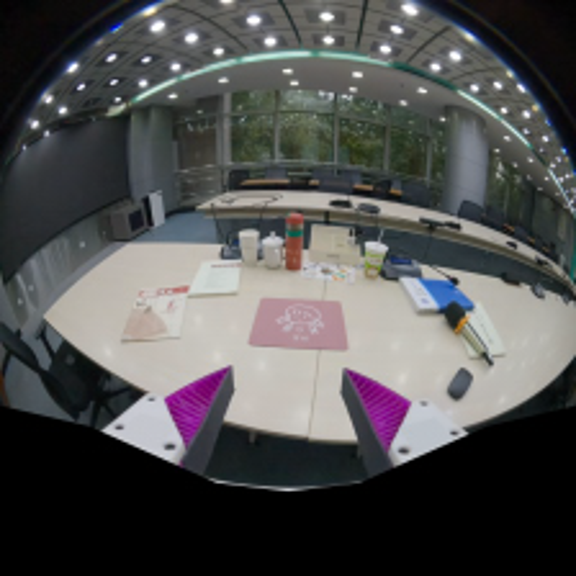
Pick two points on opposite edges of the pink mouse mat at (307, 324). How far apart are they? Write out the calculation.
Real size ≈ 26.0 cm
Edge pixels: (253, 324), (343, 324)
Size in pixels = 343 - 253 = 90 px
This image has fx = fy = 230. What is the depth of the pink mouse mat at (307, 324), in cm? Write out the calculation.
Distance = focal length · real size / size in pixels = 230 · 26.0 / 90 = 66.4 cm
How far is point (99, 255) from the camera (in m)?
2.89
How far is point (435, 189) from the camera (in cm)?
463.3
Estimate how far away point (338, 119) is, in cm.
406.7
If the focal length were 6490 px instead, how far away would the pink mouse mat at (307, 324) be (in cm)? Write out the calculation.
Distance = focal length · real size / size in pixels = 6490 · 26.0 / 90 = 1874.9 cm
